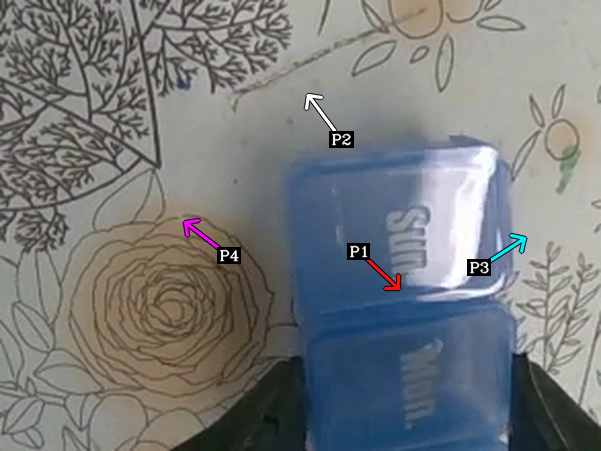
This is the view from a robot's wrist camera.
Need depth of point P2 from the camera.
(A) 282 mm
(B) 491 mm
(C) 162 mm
(C) 162 mm
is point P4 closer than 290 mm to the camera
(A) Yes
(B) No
(A) Yes
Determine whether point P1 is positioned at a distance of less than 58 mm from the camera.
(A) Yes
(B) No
(B) No
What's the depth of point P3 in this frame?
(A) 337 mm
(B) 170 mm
(B) 170 mm
